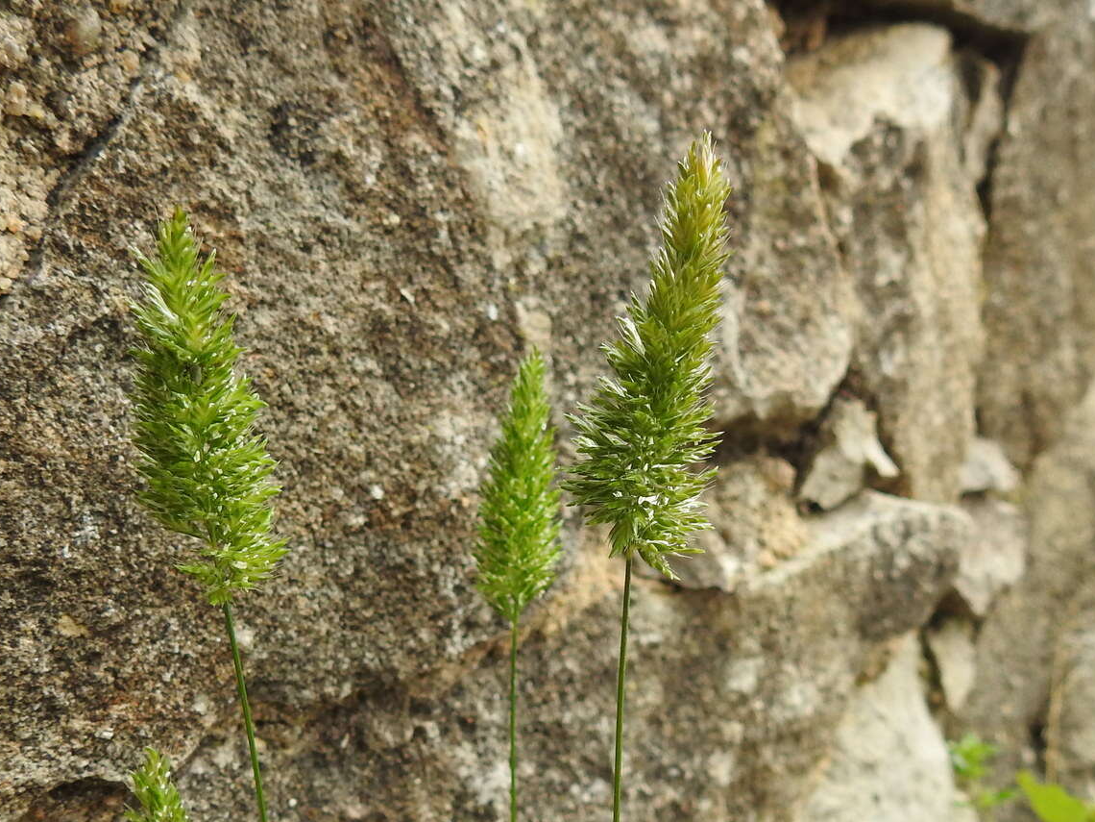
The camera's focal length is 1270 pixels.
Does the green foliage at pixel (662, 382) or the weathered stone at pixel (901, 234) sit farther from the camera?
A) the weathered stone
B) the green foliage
A

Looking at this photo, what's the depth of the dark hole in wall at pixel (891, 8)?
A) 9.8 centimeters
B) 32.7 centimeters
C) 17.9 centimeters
B

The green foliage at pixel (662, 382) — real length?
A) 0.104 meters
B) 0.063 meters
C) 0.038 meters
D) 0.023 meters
B

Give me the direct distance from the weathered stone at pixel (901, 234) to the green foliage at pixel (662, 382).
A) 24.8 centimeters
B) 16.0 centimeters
B

